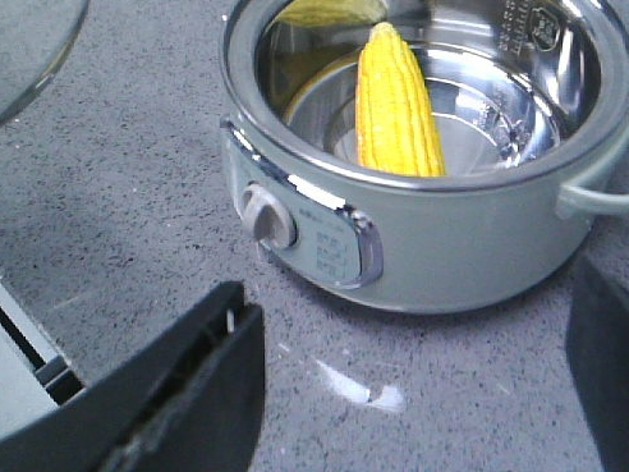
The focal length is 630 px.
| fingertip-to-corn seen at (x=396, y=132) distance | 26.0 cm |
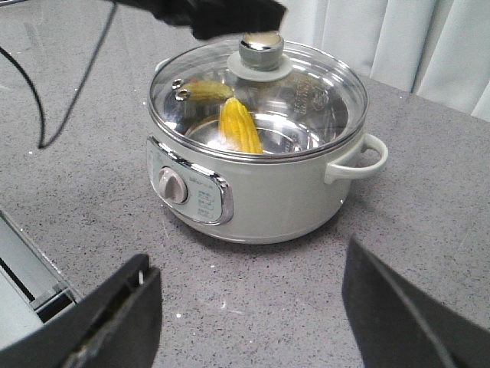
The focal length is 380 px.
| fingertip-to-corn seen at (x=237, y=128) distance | 33.9 cm |
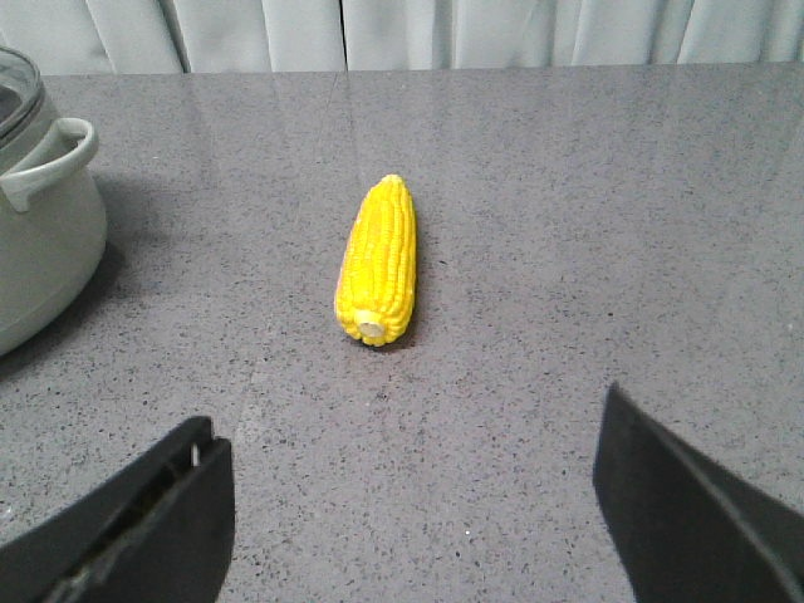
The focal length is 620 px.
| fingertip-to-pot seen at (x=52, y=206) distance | 36.3 cm |
